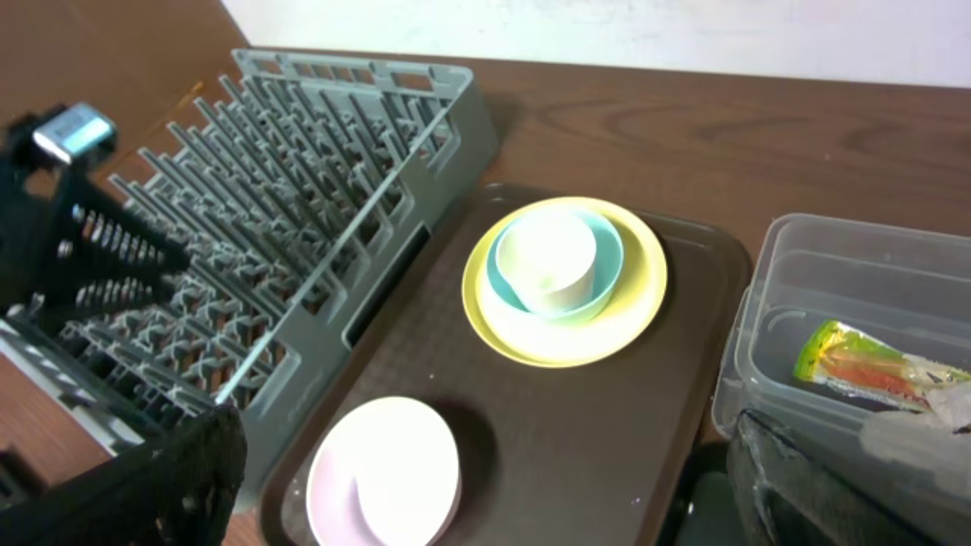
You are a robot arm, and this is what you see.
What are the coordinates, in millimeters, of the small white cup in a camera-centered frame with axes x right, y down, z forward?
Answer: (52, -21, 380)
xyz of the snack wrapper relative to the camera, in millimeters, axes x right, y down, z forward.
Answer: (255, 63, 335)
